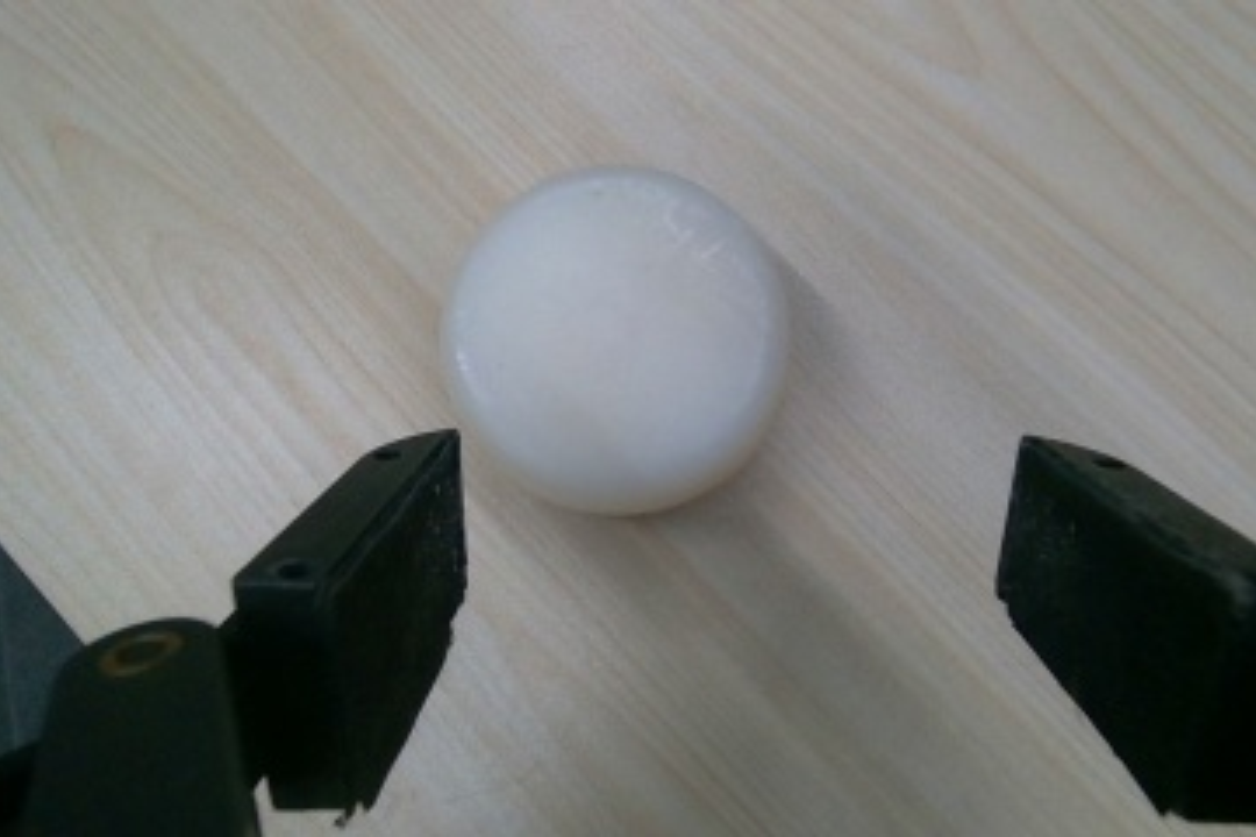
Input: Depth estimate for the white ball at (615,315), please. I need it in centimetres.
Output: ~13.6 centimetres
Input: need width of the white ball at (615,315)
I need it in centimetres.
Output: ~6.2 centimetres
